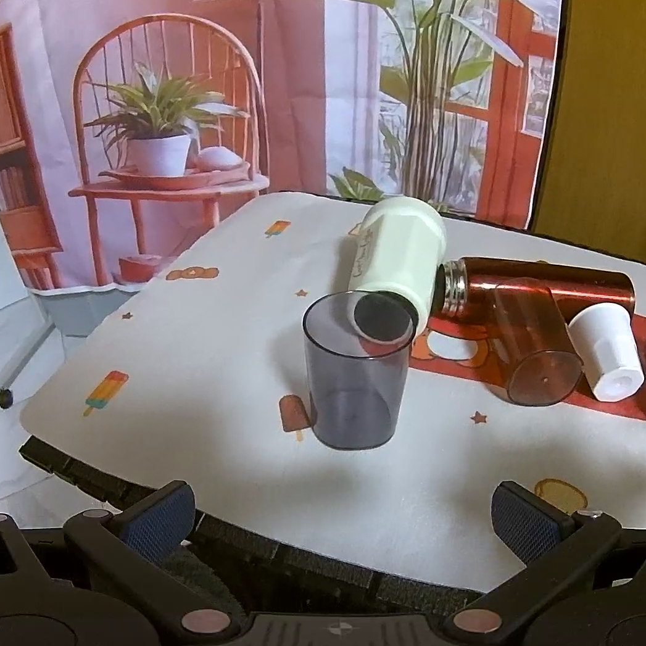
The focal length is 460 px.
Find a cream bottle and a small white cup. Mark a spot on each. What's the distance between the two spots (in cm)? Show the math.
Cream bottle: pixel (399, 268), depth ~ 36.7 cm
Small white cup: pixel (606, 351), depth ~ 33.6 cm
Difference in the image plane ~ 18.3 cm
Depth difference = 36.7 - 33.6 = 3.1 cm
Total distance = sqrt(difference in the image plane**2 + depth difference**2) = sqrt(18.3**2 + 3.1**2) = 18.6 cm
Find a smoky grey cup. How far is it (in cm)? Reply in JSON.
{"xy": [354, 371], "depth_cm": 26.5}
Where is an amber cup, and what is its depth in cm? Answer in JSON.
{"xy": [538, 345], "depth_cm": 32.4}
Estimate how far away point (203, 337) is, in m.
0.41
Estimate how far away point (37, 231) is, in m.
0.89
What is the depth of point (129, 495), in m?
0.29
